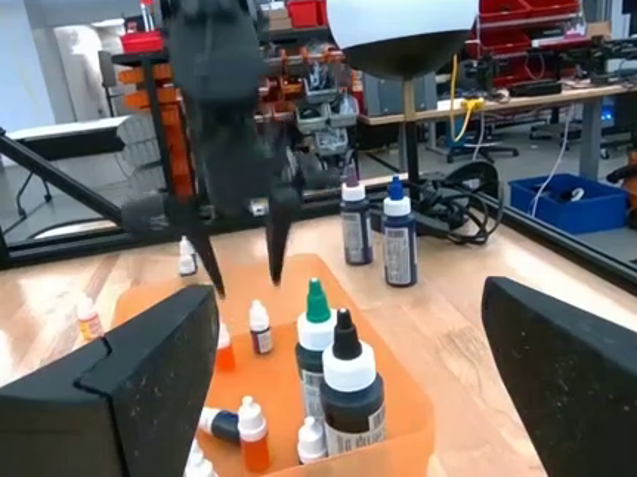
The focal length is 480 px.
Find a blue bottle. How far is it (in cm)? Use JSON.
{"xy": [398, 211], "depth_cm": 49.2}
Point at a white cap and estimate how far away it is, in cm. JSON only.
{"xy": [253, 427], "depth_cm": 29.3}
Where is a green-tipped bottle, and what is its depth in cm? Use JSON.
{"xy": [315, 321], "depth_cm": 28.0}
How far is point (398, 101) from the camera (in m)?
2.30
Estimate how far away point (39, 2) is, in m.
4.34
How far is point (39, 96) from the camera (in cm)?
456.0
